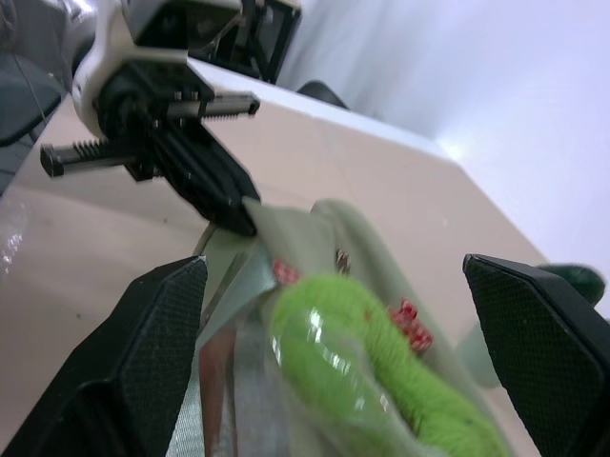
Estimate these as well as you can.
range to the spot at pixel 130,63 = 7.3 inches
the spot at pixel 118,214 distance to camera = 13.1 inches
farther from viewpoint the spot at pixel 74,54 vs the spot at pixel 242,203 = The spot at pixel 74,54
